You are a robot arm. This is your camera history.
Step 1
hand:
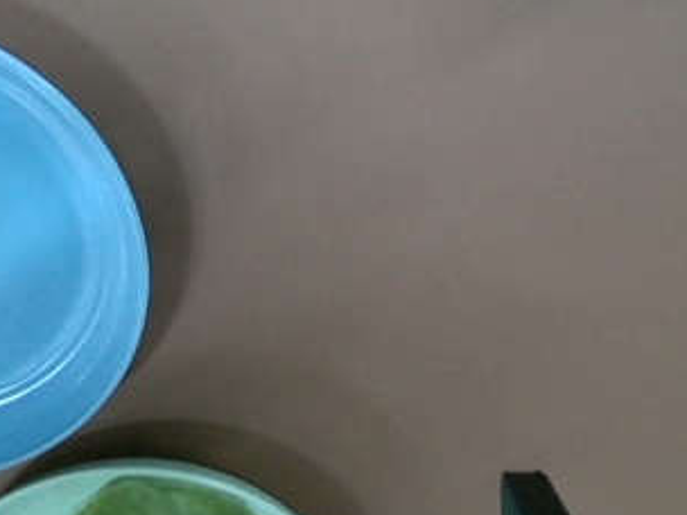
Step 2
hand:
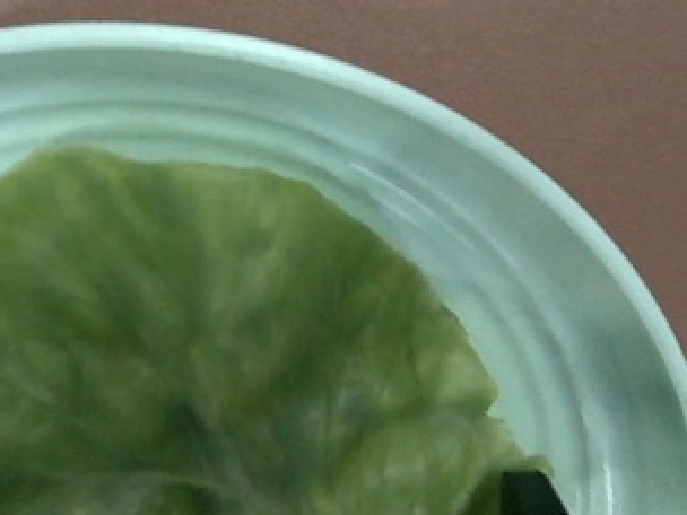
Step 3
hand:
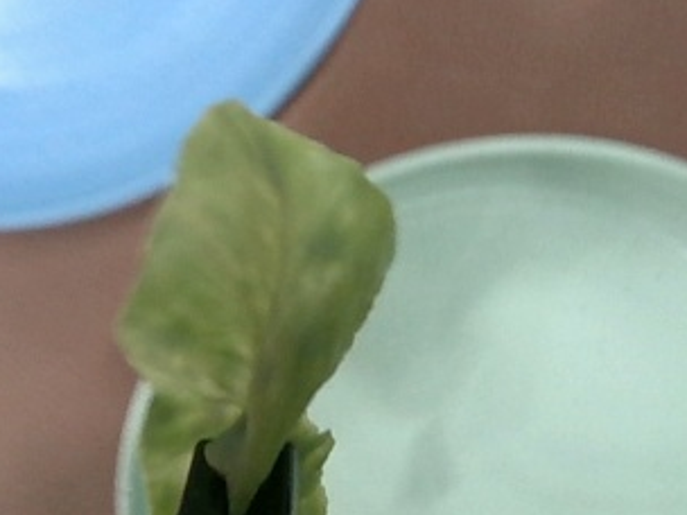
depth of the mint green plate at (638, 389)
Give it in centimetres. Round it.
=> 23
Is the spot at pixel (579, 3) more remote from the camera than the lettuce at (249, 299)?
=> Yes.
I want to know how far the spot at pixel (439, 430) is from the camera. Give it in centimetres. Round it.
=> 24
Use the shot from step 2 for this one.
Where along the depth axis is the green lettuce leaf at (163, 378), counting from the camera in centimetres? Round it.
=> 14
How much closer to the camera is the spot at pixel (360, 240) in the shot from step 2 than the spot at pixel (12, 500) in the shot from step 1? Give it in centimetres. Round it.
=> 23
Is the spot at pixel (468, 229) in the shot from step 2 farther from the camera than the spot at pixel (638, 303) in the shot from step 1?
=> No.
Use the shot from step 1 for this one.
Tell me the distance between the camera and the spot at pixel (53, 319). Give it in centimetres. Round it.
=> 35
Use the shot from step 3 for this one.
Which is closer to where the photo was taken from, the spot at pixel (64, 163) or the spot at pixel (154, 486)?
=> spot at pixel (154, 486)
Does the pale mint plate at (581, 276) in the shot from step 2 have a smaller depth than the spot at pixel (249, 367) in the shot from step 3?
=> Yes.
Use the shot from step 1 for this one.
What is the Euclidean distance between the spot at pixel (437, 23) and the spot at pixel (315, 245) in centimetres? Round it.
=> 10
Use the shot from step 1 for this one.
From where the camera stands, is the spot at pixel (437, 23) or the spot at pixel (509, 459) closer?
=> spot at pixel (437, 23)
